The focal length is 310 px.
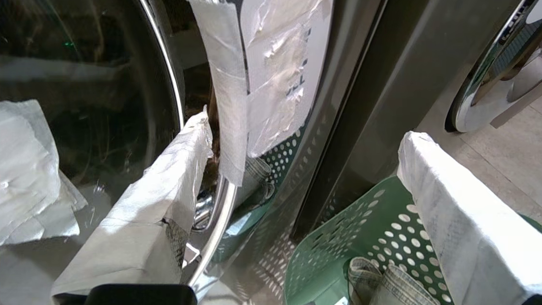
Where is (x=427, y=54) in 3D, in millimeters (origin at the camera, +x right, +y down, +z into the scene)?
(127, -80, 248)

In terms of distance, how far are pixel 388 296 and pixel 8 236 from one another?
0.503 metres

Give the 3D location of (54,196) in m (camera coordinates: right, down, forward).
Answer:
(-0.080, 0.016, 0.116)

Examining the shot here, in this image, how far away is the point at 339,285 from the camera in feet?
2.022

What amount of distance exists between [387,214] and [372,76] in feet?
0.958

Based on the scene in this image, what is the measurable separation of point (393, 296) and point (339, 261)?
150mm

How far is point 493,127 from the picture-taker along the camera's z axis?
964mm

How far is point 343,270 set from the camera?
0.618 m

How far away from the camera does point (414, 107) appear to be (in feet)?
1.012

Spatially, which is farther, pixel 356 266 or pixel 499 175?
pixel 499 175

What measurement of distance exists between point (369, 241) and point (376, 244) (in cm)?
1.2

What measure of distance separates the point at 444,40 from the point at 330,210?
25.2 centimetres

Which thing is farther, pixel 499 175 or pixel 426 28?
pixel 499 175

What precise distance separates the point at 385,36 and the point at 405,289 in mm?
417

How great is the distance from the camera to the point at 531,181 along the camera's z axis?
0.855m

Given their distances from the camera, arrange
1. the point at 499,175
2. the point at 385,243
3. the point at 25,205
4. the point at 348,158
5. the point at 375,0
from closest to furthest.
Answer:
the point at 25,205, the point at 375,0, the point at 348,158, the point at 385,243, the point at 499,175

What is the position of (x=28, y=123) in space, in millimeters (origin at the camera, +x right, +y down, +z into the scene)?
(-73, -9, 95)

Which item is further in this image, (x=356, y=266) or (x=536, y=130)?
(x=536, y=130)

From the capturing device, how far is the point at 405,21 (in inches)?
8.62

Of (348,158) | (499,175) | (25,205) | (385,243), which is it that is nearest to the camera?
(25,205)

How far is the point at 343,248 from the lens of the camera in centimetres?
58.8

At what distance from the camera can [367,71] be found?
0.257m

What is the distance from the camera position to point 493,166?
873 mm
